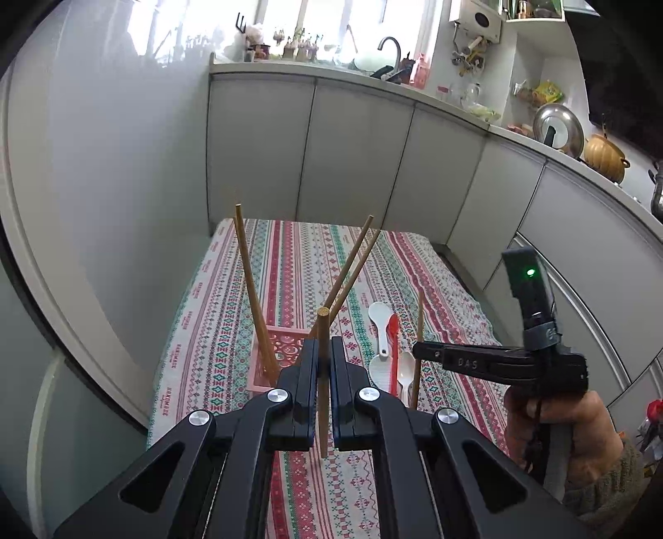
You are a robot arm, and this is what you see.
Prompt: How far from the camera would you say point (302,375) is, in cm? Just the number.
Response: 9.5

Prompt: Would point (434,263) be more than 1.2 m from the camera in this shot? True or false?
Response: False.

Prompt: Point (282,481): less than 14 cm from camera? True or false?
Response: False.

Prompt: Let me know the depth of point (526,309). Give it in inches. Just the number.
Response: 5.5

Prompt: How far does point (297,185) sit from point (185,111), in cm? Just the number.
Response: 55.4

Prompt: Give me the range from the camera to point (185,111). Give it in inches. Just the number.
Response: 22.9

